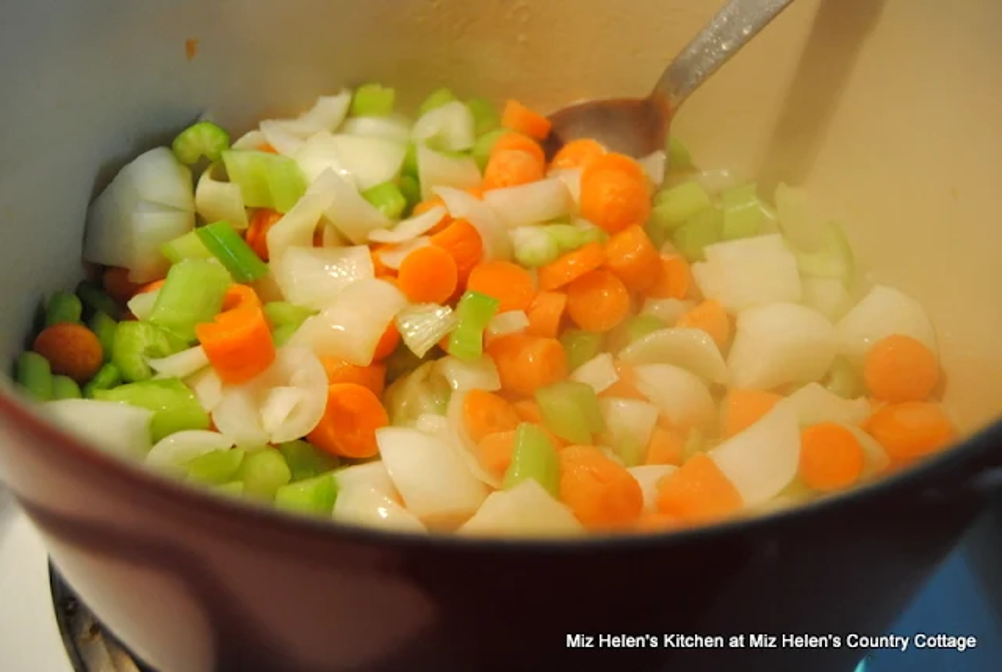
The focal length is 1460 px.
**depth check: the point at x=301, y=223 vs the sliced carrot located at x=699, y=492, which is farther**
the point at x=301, y=223

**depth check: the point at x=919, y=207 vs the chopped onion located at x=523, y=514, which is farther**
the point at x=919, y=207

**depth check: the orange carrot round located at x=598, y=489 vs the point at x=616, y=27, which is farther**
the point at x=616, y=27

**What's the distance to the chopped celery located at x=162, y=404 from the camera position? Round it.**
approximately 42 cm

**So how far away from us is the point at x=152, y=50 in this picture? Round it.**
approximately 46 cm

